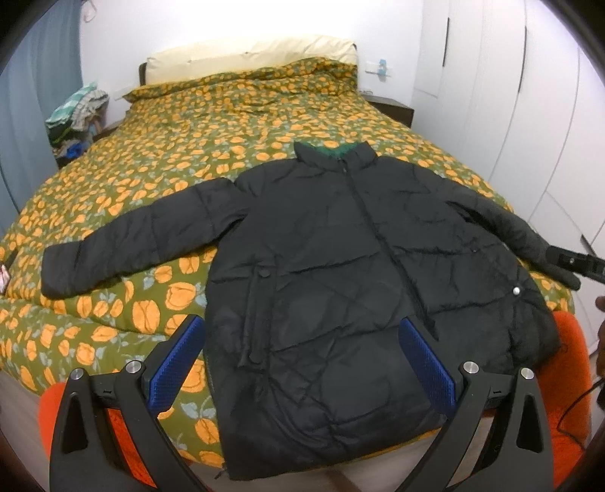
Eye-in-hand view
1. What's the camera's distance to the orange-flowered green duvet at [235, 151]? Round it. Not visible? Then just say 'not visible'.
Roughly 62 centimeters.
